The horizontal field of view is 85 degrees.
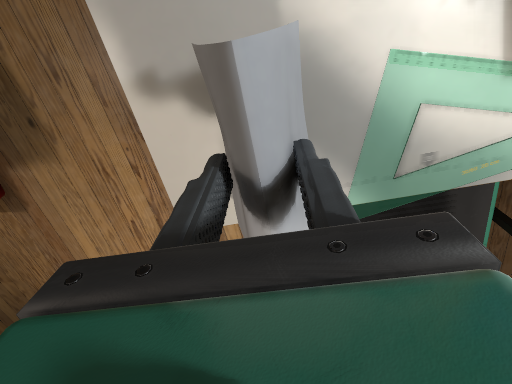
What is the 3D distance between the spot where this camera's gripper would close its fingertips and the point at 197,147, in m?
0.118

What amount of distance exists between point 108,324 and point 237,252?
0.032 metres

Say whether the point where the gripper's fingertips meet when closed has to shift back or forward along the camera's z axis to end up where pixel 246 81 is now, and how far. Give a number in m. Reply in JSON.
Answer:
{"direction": "back", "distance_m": 0.067}

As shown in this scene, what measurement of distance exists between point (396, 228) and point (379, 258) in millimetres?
12

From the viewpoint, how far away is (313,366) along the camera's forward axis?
0.144ft

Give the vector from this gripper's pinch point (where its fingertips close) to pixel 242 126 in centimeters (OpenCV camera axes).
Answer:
(-1.0, -1.1, -5.7)

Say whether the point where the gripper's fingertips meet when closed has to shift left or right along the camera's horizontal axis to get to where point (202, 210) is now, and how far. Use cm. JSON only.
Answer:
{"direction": "left", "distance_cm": 2.7}

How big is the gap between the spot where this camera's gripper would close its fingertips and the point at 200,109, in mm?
113

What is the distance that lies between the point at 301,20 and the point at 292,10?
0.034 ft

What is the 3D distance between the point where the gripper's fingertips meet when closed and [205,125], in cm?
11.0

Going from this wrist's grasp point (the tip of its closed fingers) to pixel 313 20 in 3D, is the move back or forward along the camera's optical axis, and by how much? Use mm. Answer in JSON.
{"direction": "forward", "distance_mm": 40}

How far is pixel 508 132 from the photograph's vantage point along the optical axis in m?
0.260

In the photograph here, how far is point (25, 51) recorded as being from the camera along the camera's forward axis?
94.9 centimetres

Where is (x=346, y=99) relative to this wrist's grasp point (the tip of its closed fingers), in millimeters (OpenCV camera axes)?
(78, -65, 68)

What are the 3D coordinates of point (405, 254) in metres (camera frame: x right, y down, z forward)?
(0.033, 0.014, 0.061)

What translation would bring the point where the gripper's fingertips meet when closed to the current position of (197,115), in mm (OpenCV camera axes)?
(-60, -54, 81)

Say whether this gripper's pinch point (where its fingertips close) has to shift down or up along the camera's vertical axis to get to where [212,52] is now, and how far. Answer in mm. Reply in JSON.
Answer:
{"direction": "up", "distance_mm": 42}

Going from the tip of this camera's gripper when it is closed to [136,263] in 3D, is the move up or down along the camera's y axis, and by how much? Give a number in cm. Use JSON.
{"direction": "down", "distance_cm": 3.9}

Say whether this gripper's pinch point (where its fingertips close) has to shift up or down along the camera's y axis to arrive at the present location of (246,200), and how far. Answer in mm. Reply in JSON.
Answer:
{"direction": "down", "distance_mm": 24}

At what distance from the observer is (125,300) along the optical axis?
0.065 m
